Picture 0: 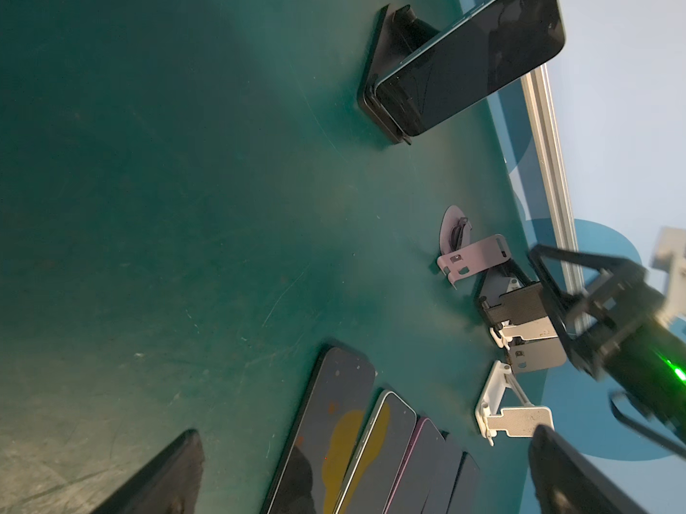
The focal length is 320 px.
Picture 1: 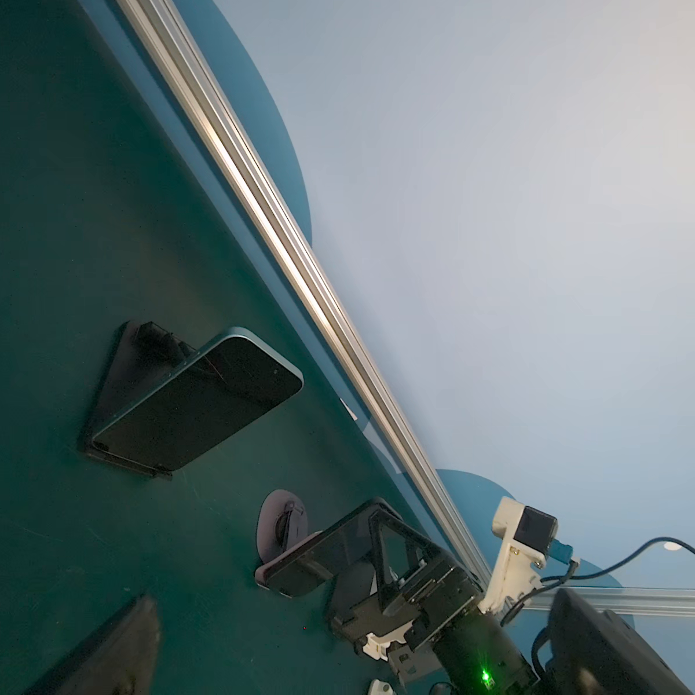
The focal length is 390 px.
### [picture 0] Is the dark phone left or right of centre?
Right

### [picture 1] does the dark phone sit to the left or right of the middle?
Left

